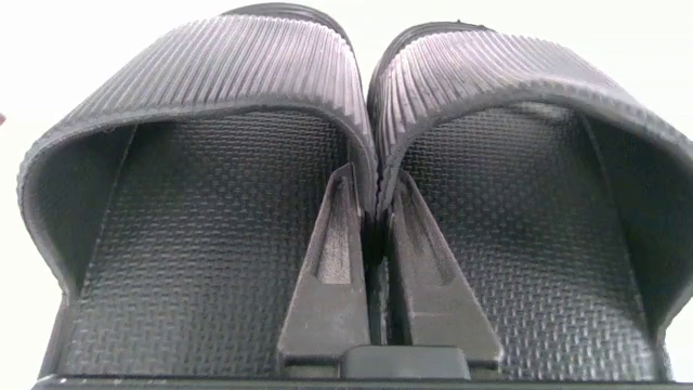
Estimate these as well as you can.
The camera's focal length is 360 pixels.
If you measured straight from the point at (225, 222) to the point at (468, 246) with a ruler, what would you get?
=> approximately 3.9 inches
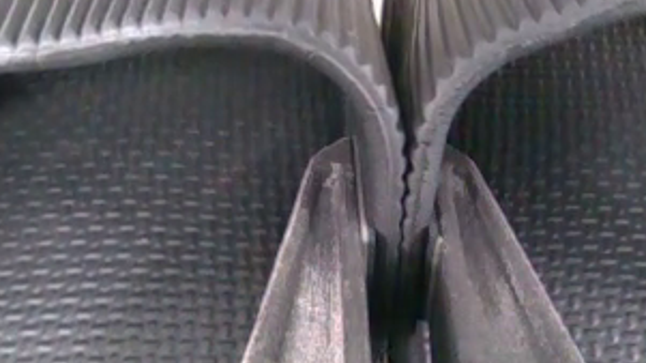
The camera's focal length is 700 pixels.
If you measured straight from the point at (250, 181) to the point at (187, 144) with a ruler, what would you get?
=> approximately 0.7 inches
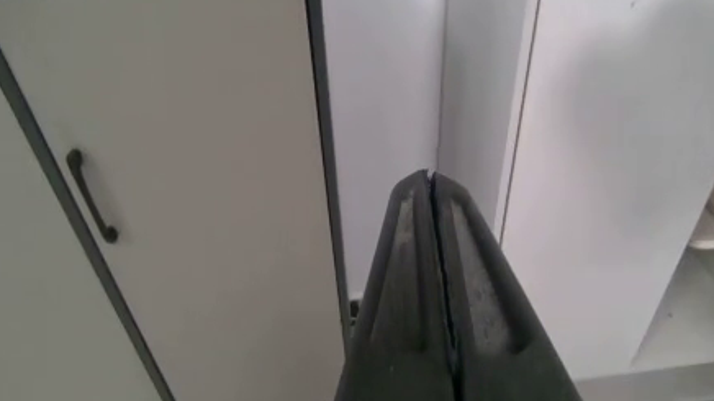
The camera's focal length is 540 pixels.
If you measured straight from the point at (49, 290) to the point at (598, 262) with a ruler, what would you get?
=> approximately 24.9 inches
